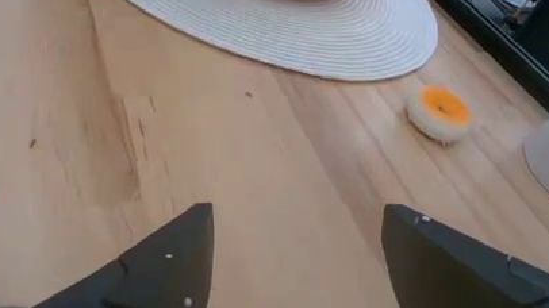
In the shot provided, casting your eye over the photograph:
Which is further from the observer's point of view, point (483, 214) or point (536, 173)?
point (536, 173)

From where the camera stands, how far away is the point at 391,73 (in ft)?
1.189

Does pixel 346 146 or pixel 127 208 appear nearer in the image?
pixel 127 208

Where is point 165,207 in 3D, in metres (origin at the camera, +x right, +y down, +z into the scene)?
(-0.053, 0.026, 0.212)

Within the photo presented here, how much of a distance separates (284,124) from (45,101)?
0.138 metres

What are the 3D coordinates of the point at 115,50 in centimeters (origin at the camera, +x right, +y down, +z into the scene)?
(-10.0, -6.5, 27.4)

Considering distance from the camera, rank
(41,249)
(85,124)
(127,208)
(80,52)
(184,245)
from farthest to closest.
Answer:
(80,52) → (85,124) → (127,208) → (41,249) → (184,245)

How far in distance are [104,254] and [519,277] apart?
0.535 ft

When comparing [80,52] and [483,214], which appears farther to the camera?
[483,214]

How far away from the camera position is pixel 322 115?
0.299 metres

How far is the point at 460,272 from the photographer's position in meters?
0.075

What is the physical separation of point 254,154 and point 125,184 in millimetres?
75

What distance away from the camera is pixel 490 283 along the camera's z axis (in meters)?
0.068

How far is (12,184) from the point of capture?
0.636ft

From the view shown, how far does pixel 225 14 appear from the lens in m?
0.339

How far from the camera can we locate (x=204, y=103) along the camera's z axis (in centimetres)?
26.9

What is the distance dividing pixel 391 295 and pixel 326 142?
10.2 centimetres

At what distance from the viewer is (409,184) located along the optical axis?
281mm

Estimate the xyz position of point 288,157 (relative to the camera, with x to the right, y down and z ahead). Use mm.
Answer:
(8, 2, 262)

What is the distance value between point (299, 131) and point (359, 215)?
0.065m

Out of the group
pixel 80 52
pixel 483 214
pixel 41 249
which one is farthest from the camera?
pixel 483 214

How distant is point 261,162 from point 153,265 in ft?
0.598

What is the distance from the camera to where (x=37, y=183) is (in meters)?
0.198
